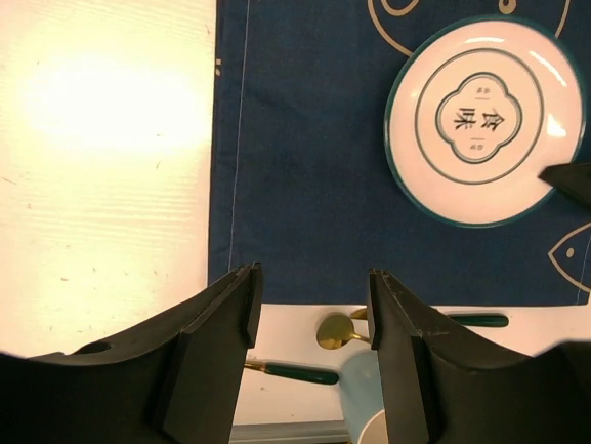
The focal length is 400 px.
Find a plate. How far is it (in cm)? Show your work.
Pixel: (486, 104)
Edge pixels: (422, 207), (544, 32)
Apparent span = sqrt((544 - 422)^2 + (207 - 32)^2) = 213 px
Physical span ≈ 18.4 cm
Distance = focal length * physical span / apparent span = 400 * 18.4 / 213 = 34.6 cm
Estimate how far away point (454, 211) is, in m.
0.389
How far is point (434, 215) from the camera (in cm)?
38.8
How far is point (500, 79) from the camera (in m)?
0.360
